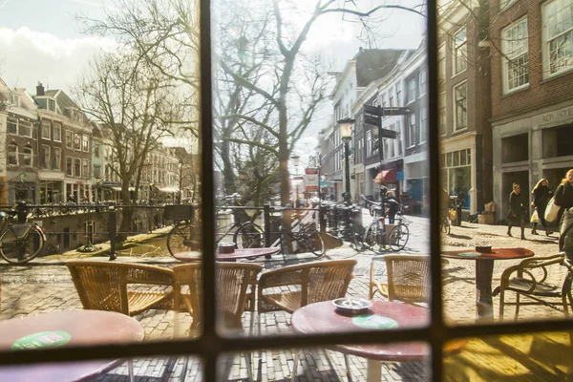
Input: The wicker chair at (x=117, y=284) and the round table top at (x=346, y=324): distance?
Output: It's about 148.1 centimeters.
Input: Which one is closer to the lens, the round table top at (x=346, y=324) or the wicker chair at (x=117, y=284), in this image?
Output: The round table top sits closer.
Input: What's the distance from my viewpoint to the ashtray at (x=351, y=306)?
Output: The depth is 202.3 centimeters.
